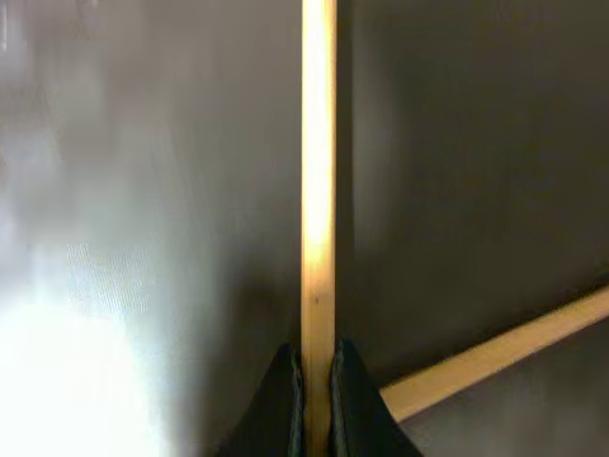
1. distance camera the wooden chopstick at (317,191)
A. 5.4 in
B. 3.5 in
B. 3.5 in
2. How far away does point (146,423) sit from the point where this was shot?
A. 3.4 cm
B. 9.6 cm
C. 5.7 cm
B. 9.6 cm
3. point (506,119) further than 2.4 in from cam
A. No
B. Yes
B. Yes
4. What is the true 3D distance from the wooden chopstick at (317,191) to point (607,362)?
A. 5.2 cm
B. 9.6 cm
B. 9.6 cm
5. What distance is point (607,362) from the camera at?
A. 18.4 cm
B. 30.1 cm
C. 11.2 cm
C. 11.2 cm
